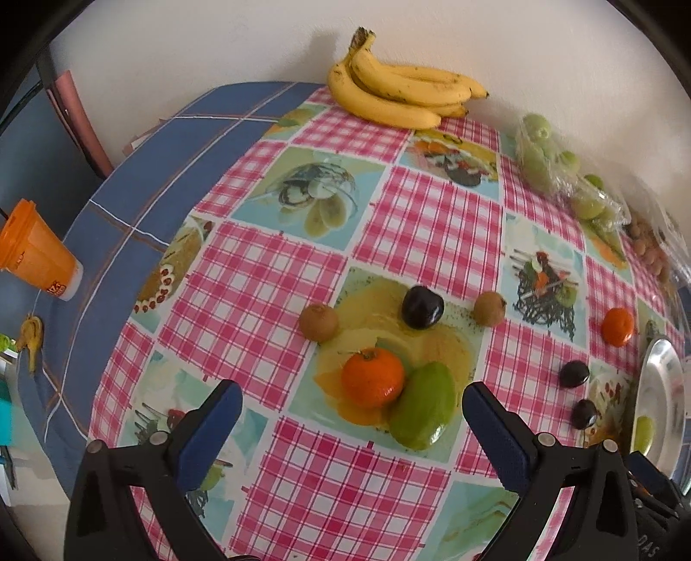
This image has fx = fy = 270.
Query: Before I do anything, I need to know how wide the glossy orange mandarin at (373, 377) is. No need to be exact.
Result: 0.04 metres
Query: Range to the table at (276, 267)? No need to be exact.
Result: 0.20 metres
